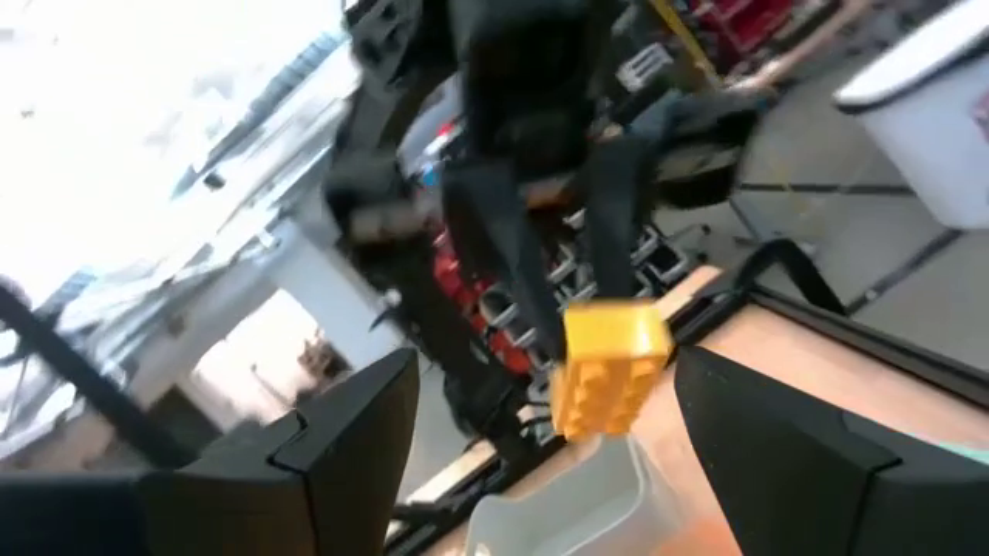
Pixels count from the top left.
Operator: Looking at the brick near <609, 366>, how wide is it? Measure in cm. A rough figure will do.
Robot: Approx. 3cm.
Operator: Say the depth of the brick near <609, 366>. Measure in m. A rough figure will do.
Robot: Approx. 0.15m.
